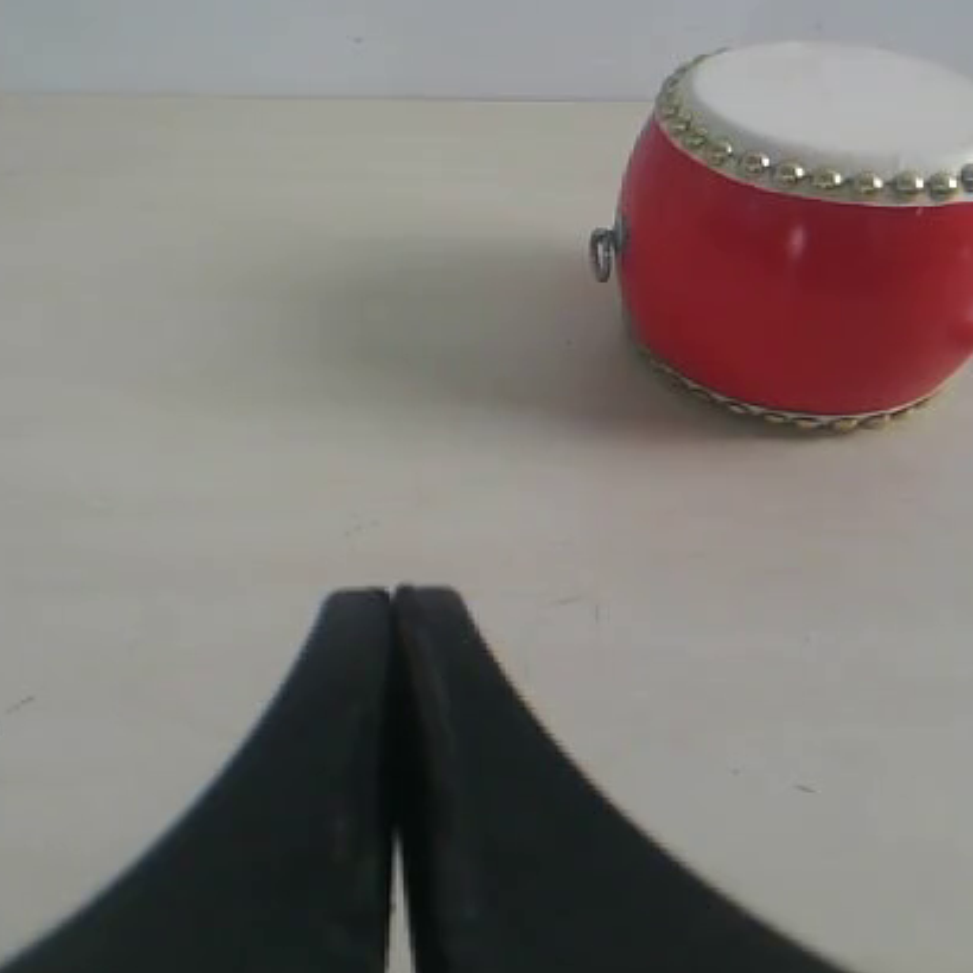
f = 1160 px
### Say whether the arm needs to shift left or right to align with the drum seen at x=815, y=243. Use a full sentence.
To grasp the drum seen at x=815, y=243, the jaws have to slide right.

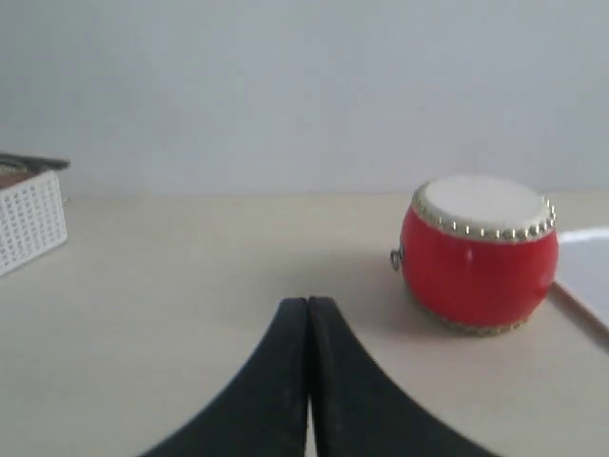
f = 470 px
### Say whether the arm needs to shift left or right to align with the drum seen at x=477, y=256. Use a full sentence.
To grasp the drum seen at x=477, y=256, the jaws have to slide right.

